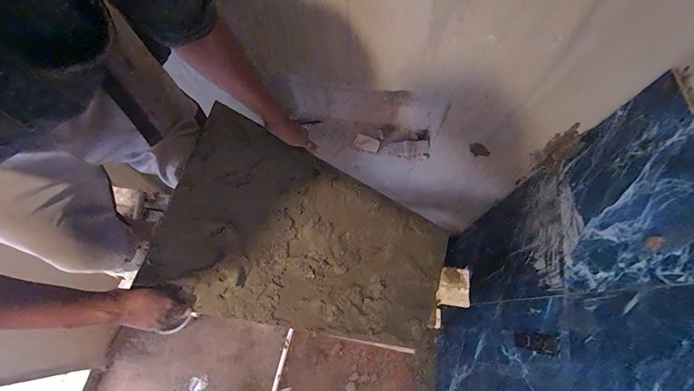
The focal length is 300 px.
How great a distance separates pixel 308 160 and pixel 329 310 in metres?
0.364

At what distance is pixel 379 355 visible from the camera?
5.925 feet

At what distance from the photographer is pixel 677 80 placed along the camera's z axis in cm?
56.4

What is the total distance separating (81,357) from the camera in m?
1.484

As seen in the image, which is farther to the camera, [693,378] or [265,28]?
[265,28]

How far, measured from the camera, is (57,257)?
59.0 cm

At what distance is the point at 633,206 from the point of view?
0.607 meters

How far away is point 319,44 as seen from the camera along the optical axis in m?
0.704

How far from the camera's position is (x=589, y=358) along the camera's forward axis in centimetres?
65.6

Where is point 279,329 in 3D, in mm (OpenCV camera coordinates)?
(-411, 820, 1846)

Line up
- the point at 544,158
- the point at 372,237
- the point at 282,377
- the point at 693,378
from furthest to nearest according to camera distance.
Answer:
the point at 282,377 → the point at 544,158 → the point at 372,237 → the point at 693,378

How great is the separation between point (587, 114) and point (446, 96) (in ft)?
1.076

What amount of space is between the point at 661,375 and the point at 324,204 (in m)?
0.684

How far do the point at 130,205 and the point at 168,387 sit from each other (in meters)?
1.275

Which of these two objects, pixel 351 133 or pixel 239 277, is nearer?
pixel 239 277

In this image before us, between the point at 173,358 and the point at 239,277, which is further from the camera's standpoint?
the point at 173,358

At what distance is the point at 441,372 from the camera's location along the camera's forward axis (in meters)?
1.644

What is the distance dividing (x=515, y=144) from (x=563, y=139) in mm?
120

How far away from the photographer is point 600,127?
74.4 centimetres

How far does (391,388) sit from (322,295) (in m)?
1.394

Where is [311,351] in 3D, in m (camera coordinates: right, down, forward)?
(-0.212, 0.936, 1.814)

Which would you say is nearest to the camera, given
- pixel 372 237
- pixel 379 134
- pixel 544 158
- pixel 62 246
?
pixel 62 246

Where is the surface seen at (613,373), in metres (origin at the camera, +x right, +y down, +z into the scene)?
(0.523, 0.350, 0.593)
